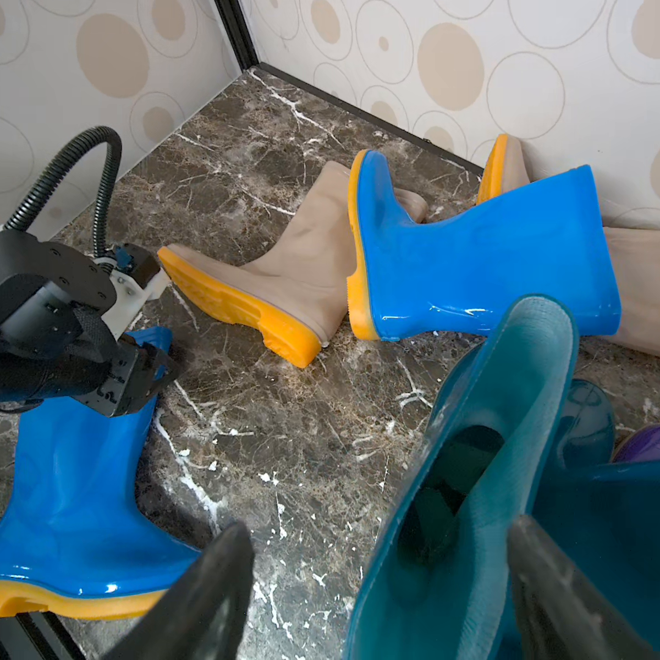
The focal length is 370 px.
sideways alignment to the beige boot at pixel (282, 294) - Left 11 cm.
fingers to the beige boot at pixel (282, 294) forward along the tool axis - 34 cm.
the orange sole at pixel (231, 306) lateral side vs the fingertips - Left.
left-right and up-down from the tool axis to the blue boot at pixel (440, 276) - Right 7 cm / down 5 cm.
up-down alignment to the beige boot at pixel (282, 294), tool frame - Down 7 cm.
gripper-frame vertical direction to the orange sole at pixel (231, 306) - Down.
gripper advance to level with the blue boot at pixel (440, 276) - 32 cm.
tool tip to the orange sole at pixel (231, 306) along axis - 34 cm.
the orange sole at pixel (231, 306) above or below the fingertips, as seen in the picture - Above.
